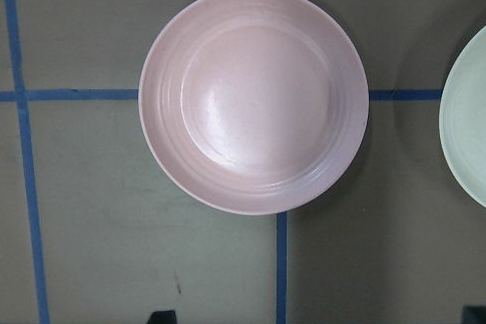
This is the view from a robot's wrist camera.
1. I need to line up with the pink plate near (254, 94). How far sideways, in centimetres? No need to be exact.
4 to the left
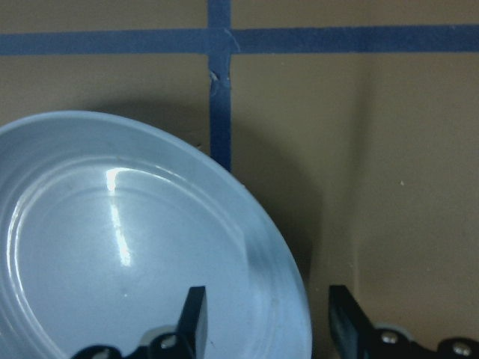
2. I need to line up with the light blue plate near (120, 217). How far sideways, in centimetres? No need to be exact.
7 to the left
